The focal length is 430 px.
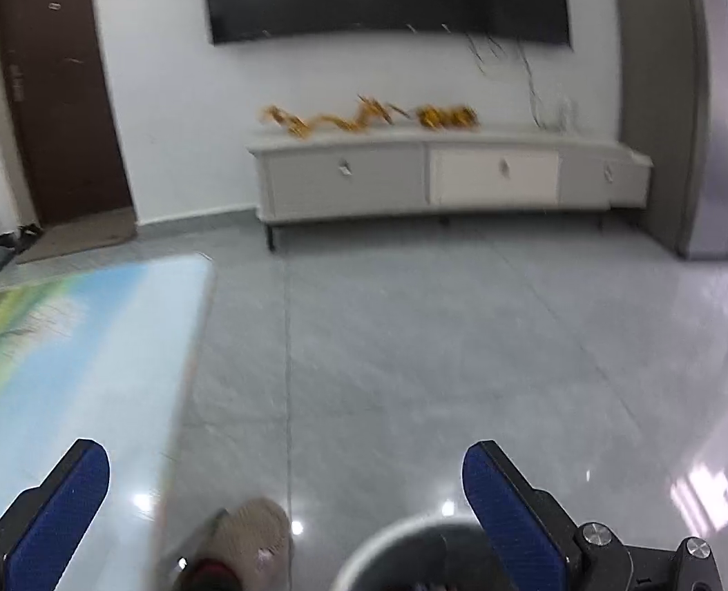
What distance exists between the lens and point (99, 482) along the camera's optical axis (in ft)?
0.302

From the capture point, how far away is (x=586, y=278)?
1438 millimetres

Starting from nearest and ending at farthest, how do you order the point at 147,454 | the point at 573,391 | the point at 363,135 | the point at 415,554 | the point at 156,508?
the point at 156,508, the point at 147,454, the point at 415,554, the point at 573,391, the point at 363,135

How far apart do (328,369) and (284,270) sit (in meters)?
0.553

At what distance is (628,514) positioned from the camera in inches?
25.00

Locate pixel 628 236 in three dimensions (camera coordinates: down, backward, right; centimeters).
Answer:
(-30.8, -180.6, 133.4)

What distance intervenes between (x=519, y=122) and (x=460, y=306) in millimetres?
1085

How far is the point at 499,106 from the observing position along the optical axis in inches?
68.37

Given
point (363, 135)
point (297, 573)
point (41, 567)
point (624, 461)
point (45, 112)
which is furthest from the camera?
point (45, 112)

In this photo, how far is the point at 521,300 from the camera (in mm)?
1297

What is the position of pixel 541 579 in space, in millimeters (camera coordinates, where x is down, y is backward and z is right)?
(61, -73, 43)

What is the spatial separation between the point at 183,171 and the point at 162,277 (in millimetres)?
1436

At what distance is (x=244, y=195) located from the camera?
1.775 metres

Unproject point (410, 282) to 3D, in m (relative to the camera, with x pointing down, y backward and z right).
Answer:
(-0.042, -1.389, 0.153)

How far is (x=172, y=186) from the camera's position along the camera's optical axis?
169.9cm

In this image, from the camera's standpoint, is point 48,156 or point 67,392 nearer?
point 67,392

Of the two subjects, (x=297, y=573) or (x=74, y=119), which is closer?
(x=297, y=573)

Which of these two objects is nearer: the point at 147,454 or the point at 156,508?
the point at 156,508

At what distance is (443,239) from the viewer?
5.542 ft

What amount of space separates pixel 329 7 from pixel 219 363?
1.371m

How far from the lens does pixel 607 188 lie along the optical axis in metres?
1.699

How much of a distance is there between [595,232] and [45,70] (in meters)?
3.109

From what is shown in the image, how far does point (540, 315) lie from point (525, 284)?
0.186 m
